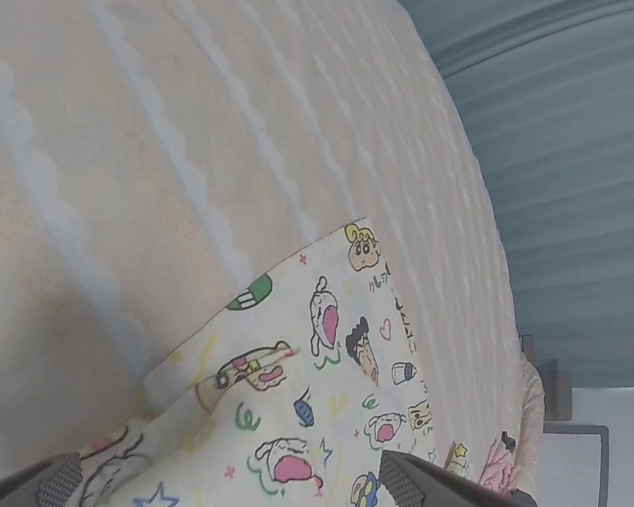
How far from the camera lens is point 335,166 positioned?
297 mm

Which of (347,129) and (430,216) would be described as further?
(430,216)

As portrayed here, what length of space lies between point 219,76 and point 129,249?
15.0cm

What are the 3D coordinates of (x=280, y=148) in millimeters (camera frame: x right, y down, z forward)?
(-25, -80, 239)

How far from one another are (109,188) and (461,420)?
22.77 inches

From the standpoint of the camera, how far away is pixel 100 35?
14.1cm

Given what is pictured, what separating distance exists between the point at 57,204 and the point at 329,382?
0.656ft

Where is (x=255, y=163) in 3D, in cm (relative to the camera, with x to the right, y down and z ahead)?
(-4.0, -6.2, 21.4)

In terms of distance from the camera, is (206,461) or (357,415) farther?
(357,415)

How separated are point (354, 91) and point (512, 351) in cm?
107.4

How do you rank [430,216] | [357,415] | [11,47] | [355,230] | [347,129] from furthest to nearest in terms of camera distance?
1. [430,216]
2. [347,129]
3. [355,230]
4. [357,415]
5. [11,47]

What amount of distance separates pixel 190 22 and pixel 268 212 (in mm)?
159

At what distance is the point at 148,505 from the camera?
9.5 centimetres

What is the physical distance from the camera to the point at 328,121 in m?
0.309

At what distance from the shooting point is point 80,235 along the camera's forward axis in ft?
0.369

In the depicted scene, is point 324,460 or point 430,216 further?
point 430,216

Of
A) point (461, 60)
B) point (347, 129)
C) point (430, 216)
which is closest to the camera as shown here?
point (347, 129)

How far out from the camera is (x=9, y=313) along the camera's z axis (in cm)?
8.1

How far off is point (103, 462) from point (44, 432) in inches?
1.07

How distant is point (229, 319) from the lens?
6.46 inches

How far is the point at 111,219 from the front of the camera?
0.413ft

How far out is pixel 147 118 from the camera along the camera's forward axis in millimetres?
154

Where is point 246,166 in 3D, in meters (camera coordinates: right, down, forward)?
(-0.044, -0.059, 0.206)
